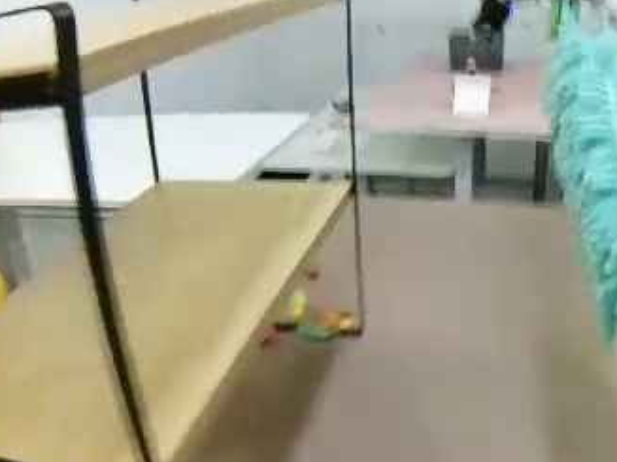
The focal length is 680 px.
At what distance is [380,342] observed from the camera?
667mm

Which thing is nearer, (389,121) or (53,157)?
(53,157)

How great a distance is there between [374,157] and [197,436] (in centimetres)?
184.0

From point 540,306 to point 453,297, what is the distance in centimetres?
9.7

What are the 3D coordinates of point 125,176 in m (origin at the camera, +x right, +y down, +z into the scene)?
(-0.352, -0.108, 1.277)

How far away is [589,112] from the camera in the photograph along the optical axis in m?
0.402

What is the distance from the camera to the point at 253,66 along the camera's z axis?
3330mm

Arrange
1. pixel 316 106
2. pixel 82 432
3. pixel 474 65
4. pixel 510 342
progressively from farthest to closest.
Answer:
pixel 316 106, pixel 474 65, pixel 510 342, pixel 82 432

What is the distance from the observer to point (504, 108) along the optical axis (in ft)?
6.119

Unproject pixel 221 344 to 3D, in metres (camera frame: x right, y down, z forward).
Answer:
(-0.050, 0.063, 0.382)

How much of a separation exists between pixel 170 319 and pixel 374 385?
252mm

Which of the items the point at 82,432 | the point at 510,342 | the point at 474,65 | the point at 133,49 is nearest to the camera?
the point at 133,49

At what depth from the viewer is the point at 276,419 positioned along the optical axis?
56.8cm

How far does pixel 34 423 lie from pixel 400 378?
1.201 feet

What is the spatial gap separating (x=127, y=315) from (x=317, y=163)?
1.673m

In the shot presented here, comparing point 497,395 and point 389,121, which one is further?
point 389,121

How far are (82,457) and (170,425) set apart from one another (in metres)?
0.046

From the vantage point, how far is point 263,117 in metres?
1.610

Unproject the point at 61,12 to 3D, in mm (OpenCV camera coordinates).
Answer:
(-80, -70, 200)

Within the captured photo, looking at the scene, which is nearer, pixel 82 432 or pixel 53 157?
pixel 82 432

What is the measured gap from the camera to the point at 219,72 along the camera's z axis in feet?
9.646

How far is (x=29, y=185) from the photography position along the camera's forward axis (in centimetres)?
128.5

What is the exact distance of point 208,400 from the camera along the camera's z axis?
337 mm
